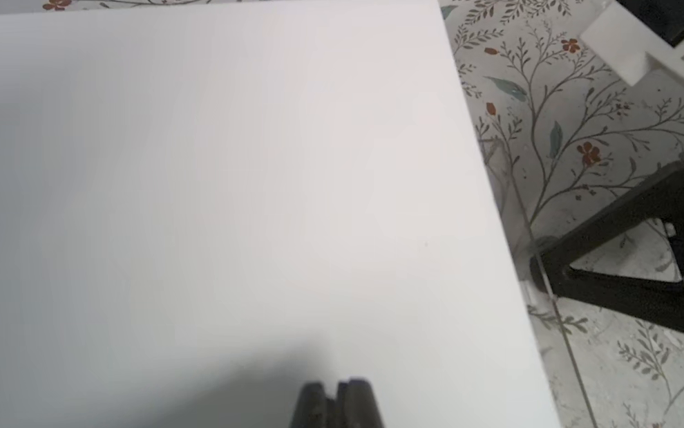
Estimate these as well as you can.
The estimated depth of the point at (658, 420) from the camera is 10.0 inches.
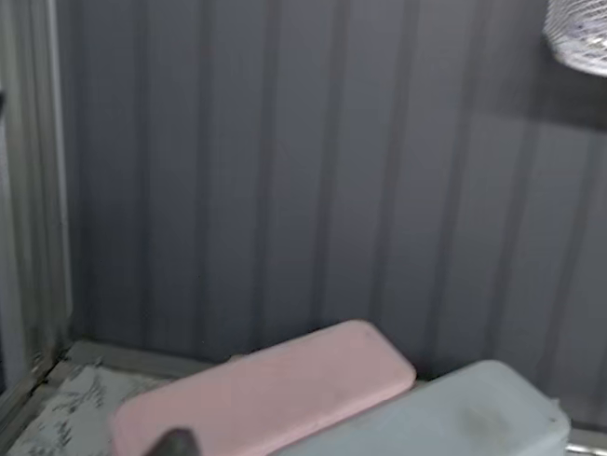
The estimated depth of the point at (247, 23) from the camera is 20.3 inches.
